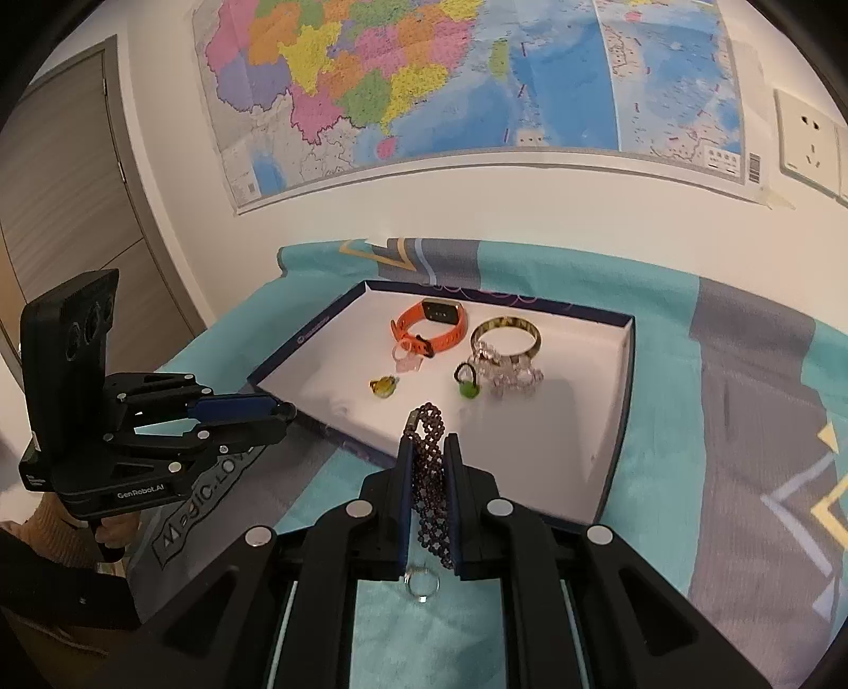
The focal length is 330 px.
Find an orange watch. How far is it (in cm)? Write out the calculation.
Position in the image: (428, 309)
Endpoints: (399, 346), (463, 308)
Size in pixels = sqrt((463 - 399)^2 + (346 - 308)^2) = 74 px
Physical size ≈ 6.9 cm
Distance from the camera = focal length * physical size / size in pixels = 330 * 6.9 / 74 = 30.8 cm
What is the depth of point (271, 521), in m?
0.192
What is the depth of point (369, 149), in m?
0.360
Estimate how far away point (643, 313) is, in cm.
27.8
